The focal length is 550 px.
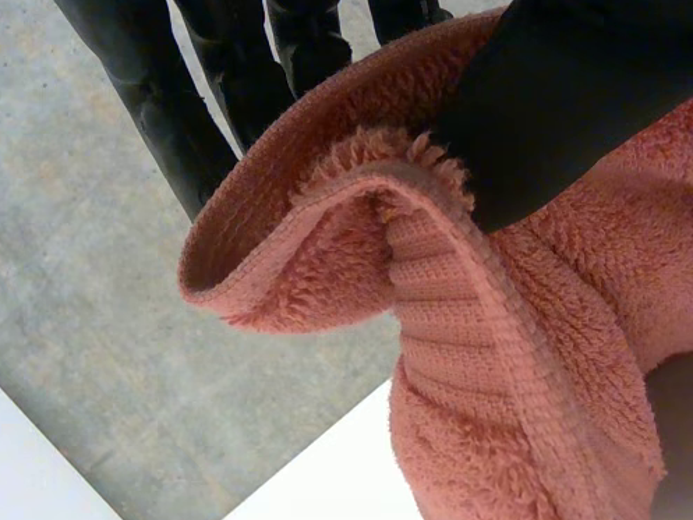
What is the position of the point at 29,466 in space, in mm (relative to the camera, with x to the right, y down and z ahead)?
(-306, 200, 551)

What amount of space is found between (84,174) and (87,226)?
0.055m

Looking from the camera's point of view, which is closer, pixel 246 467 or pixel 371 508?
pixel 371 508

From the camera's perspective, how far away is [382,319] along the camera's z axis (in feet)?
2.093

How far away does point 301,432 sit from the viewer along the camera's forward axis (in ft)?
2.082

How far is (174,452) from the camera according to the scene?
0.624 meters

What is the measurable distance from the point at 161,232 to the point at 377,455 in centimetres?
32.9

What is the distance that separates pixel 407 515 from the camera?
1.310 feet

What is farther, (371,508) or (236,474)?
(236,474)

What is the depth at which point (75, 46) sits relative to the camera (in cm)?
58.8

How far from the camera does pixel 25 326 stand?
60.3 cm

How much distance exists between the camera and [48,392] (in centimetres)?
60.9

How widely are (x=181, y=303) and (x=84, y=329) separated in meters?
0.106

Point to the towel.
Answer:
(519,372)

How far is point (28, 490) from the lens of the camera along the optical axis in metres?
0.527

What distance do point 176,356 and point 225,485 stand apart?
0.518 feet

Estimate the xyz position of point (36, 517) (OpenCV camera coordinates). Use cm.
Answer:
(-27.8, 23.2, 51.1)
